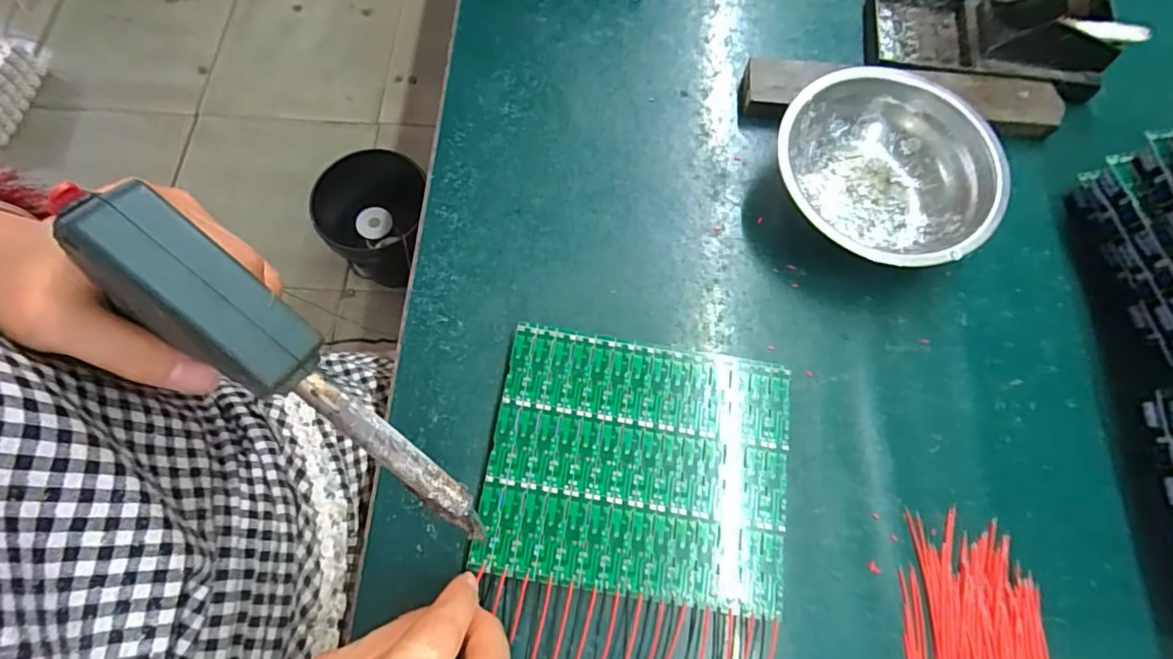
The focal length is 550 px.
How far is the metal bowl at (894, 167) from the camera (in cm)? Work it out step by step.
Opposite edges: (777, 167), (1009, 167)
True span ≈ 13.9 cm
Span in pixels = 1009 − 777 = 232 px
Distance = focal length × true span ÷ span in pixels = 550 × 13.9 ÷ 232 = 33.0 cm
